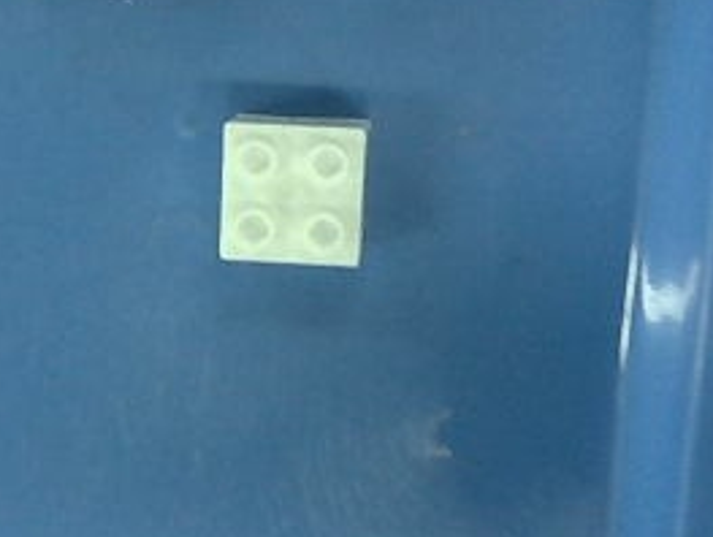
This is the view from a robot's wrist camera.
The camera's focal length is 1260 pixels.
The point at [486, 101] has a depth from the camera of 12 in.
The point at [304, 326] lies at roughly 12 in from the camera.
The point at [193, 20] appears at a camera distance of 12 in.
